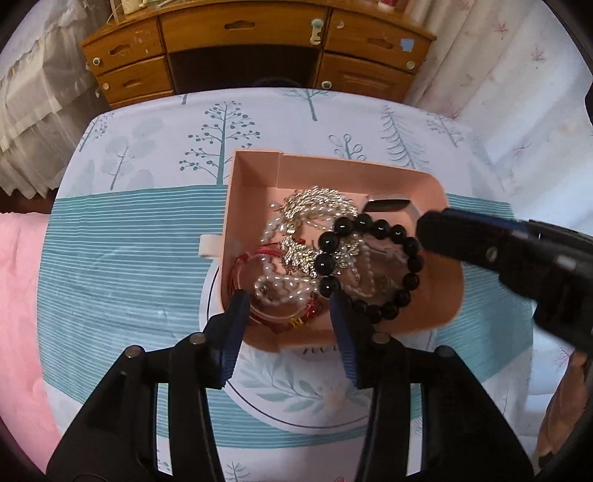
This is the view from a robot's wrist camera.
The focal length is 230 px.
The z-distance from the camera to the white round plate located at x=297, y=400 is 0.14 m.
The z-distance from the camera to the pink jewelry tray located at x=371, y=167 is 0.17 m.
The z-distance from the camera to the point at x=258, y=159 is 0.16 m.
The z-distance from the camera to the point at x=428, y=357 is 0.06 m.
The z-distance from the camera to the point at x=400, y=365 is 0.06 m.
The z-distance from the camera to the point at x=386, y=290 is 0.16 m.
